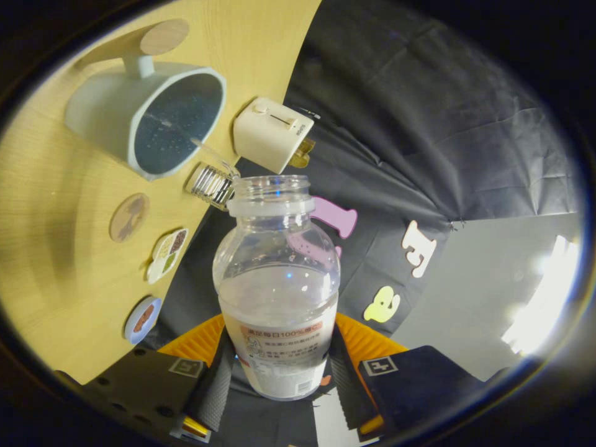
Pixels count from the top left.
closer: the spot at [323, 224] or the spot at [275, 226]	spot at [275, 226]
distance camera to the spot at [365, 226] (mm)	1001
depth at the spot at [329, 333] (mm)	100
